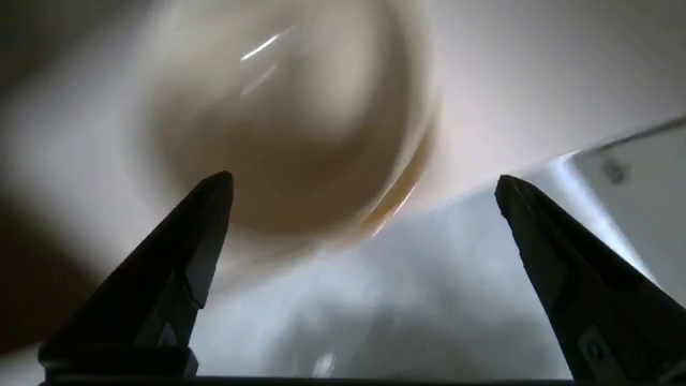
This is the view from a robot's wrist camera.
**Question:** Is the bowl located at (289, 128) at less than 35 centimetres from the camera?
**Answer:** Yes.

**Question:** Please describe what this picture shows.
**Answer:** A blurry close view shows a shiny cream-coloured bowl on a pale surface, with a grey area below it and two black gripper fingers reaching in from the bottom corners.

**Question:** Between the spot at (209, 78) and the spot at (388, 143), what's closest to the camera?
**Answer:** The spot at (388, 143).

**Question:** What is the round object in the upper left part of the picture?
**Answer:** It looks like a blurry, cream or beige bowl.

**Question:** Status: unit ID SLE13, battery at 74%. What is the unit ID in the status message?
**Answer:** The unit ID is SLE13.

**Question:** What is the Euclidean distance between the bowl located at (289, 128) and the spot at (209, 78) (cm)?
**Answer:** 8.0 centimetres.

